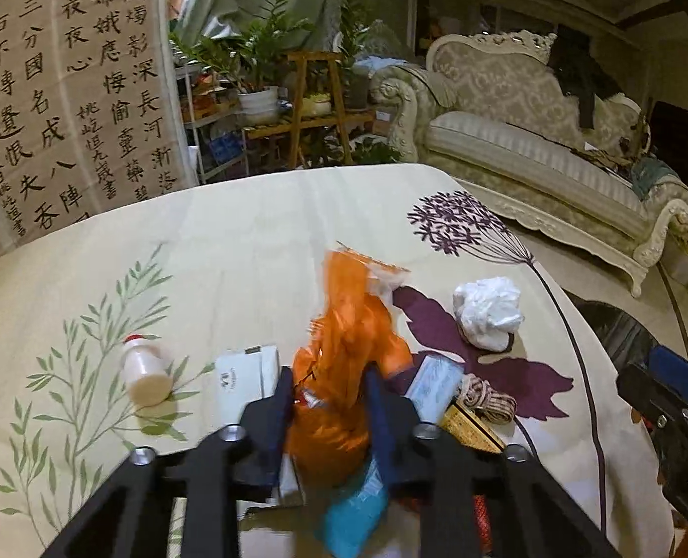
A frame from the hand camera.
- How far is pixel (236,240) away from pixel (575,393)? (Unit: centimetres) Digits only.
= 27.7
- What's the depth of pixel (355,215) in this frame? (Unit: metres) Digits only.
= 0.272
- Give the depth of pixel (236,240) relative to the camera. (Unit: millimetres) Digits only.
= 243
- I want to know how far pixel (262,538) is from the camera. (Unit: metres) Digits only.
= 0.091
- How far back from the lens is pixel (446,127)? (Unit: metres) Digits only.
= 1.292
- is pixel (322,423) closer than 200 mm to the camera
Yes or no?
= Yes
